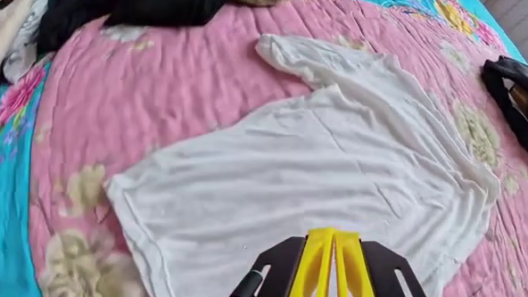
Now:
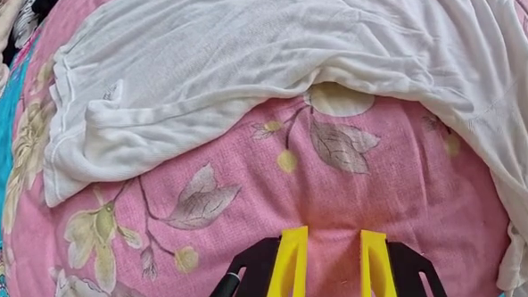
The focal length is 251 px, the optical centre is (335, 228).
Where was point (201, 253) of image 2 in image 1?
out of view
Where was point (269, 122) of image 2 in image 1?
out of view
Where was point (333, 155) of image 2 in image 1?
out of view
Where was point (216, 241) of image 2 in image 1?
out of view
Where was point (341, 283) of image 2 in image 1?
out of view
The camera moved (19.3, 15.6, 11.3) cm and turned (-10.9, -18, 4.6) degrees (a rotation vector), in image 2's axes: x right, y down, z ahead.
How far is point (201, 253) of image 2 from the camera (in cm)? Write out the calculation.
In image 1: out of view, so can't triangulate
Estimated depth ~ 15.9 cm
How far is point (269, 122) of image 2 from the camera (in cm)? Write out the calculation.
In image 1: out of view, so can't triangulate
Estimated depth ~ 16.5 cm
